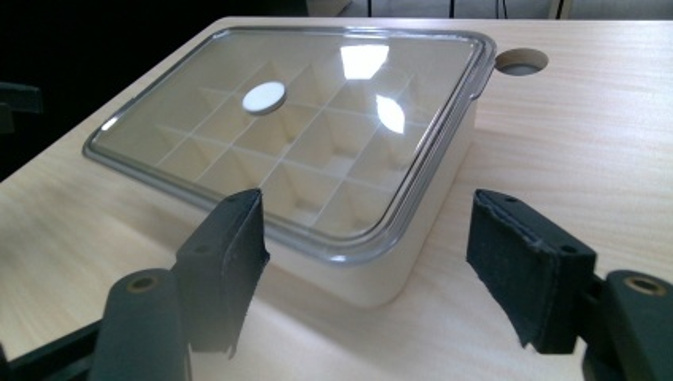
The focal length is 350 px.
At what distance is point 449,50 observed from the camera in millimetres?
262

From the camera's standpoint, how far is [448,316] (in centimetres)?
20.9

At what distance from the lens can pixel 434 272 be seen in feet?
0.751

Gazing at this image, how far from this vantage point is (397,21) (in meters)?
0.471

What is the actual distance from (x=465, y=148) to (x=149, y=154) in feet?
0.902

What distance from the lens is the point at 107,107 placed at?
1.751ft

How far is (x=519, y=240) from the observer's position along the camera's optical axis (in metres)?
0.076

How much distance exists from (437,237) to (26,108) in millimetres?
382

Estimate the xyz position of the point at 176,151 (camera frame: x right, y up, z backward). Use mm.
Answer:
(-145, 35, -313)

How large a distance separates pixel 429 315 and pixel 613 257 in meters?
0.116

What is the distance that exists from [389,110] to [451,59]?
0.196 ft

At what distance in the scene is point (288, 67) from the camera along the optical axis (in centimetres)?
36.7

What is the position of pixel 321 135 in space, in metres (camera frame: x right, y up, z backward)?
(-0.012, 0.046, -0.294)

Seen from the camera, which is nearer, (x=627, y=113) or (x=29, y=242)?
(x=627, y=113)

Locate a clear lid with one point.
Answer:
[302, 111]

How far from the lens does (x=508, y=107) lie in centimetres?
31.1

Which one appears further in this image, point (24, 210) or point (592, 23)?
point (24, 210)

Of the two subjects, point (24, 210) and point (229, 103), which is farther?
point (24, 210)
